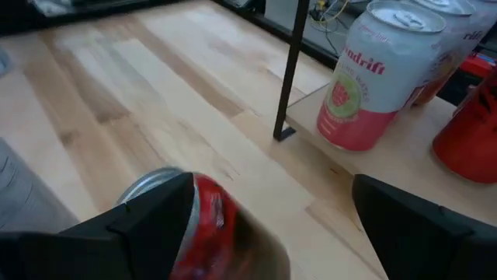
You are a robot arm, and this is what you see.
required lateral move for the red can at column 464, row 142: right
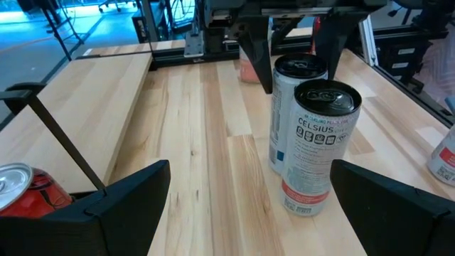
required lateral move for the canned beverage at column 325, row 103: right
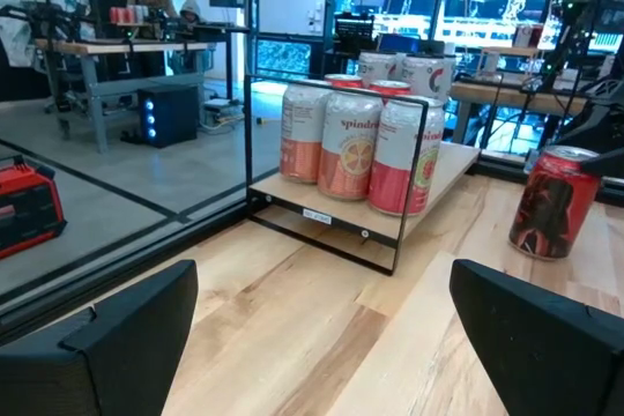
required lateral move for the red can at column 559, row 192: right
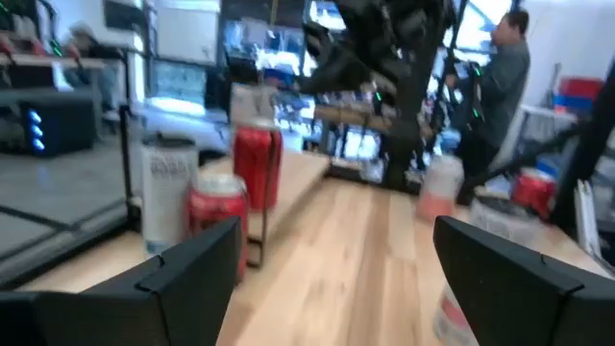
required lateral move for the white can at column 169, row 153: left
